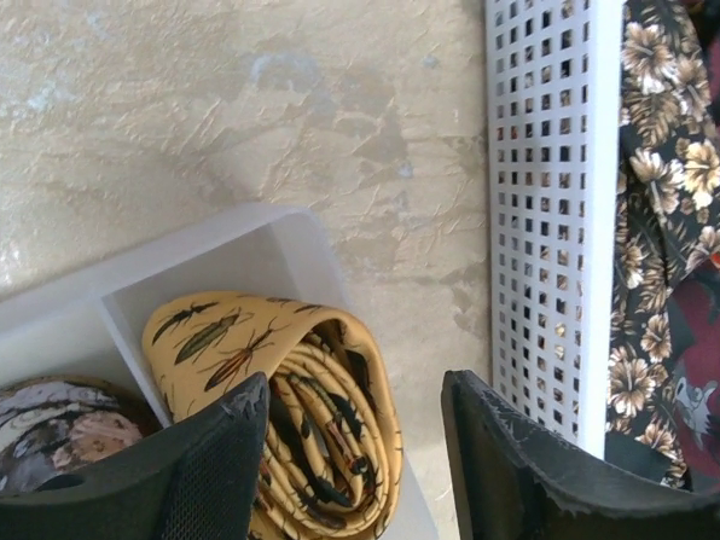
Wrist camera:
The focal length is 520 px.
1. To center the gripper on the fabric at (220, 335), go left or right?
left
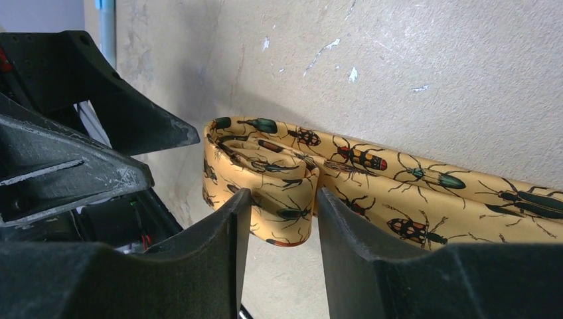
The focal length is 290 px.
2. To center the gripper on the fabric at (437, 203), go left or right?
right
